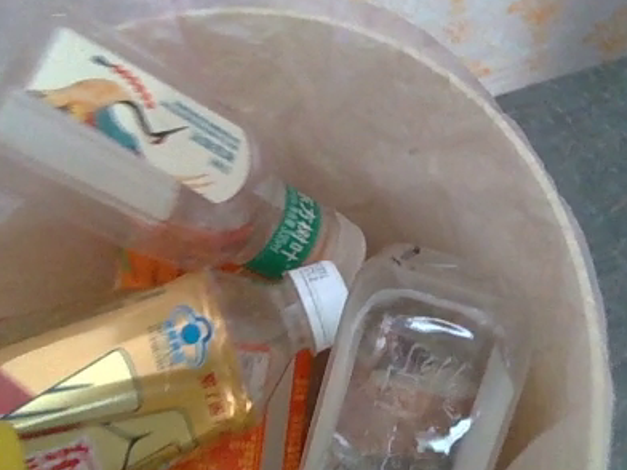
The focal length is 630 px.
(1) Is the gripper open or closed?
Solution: It's not possible to tell, as the gripper's jaws aren't clearly in view.
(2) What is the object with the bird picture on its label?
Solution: It is a clear bottle.
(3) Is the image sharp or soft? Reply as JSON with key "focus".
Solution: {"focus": "soft"}
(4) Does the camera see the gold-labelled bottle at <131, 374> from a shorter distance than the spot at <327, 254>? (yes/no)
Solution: Yes.
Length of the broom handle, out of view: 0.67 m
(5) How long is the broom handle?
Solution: 0.67 m
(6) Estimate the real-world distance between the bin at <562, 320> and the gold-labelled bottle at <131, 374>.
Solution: 5 in.
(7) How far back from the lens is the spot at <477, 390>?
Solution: 7 in.
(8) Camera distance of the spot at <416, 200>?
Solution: 11 in.
